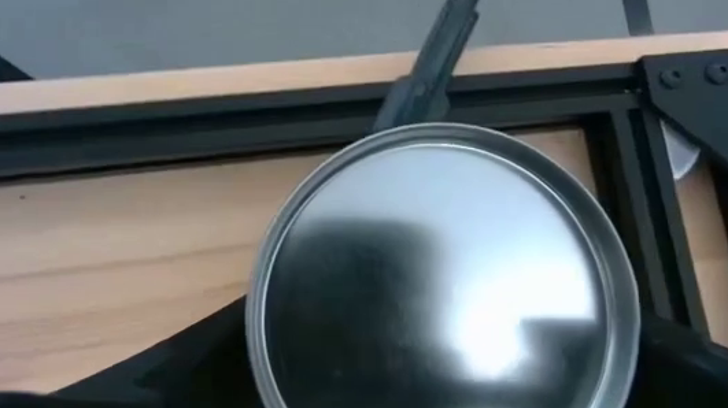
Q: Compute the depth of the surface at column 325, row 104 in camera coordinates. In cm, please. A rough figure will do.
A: 18
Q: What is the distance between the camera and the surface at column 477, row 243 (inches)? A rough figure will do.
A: 3
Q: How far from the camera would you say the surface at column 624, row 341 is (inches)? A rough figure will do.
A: 3
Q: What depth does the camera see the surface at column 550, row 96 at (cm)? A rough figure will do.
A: 19
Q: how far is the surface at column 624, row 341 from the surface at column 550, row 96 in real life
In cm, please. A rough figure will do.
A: 14
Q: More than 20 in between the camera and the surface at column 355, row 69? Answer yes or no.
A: No
